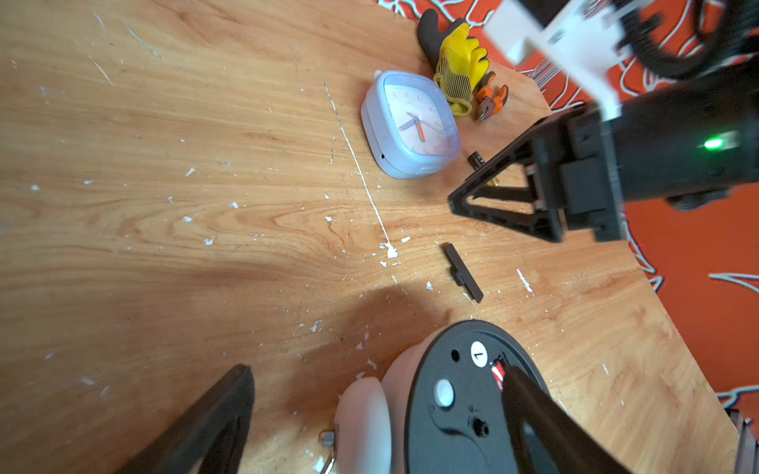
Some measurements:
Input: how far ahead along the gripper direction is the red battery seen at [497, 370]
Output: 4.6 centimeters
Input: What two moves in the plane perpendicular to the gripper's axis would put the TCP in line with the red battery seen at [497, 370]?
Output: 6.9 centimeters right / 5.7 centimeters down
